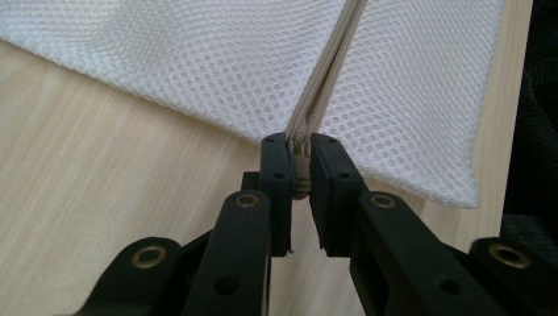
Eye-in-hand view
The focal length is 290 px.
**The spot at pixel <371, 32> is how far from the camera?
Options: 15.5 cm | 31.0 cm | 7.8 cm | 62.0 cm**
15.5 cm

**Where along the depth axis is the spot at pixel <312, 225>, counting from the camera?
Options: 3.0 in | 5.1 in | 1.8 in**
5.1 in

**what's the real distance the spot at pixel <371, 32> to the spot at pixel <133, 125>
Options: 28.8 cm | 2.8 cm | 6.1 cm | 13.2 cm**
13.2 cm

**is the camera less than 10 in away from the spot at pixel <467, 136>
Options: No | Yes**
Yes

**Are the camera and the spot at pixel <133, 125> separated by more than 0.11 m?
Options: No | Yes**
Yes

